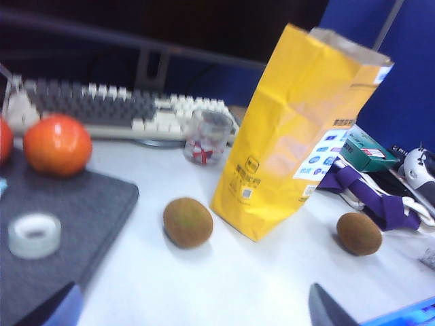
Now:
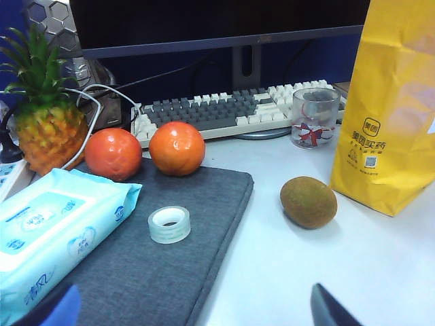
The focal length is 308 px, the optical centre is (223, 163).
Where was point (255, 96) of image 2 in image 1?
[155, 103]
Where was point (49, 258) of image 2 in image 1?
out of view
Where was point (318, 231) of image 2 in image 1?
[192, 251]
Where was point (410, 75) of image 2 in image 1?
[288, 130]
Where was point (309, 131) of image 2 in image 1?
[201, 150]
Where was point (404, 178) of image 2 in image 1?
[270, 211]
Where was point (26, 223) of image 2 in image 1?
out of view
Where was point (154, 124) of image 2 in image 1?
[34, 108]
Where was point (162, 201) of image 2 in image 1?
[30, 205]
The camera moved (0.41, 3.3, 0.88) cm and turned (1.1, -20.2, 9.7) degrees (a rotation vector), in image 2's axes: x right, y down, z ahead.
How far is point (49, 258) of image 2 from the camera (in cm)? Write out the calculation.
Same point in image 1: out of view, so can't triangulate
Estimated depth ≈ 28.2 cm
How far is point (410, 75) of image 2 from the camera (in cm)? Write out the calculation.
Same point in image 1: (288, 130)
Lens distortion: small
Without the rotation = (288, 130) rotated by (-1.1, 20.2, -9.7) degrees = (408, 109)
Parallax in y = 109 − 75 = 34 px
Pixels from centre = 109 − 163 = -54 px
Depth = (focal length × move down − pixels from centre × move ahead) / parallax = (308 × 3.3 − (-54) × 0.88) / 34 = (1016.4 − (-47.52)) / 34 = 1063.92 / 34 = 31.3 cm
